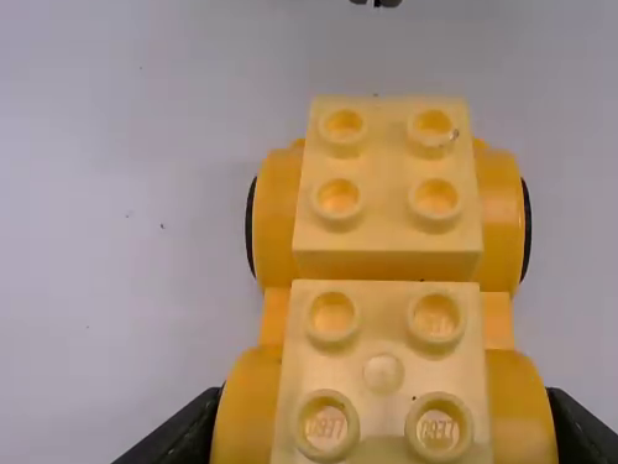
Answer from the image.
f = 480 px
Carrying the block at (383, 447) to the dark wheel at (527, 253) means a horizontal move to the right in the frame.
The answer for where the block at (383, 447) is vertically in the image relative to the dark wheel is down.
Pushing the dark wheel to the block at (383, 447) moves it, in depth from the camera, closer
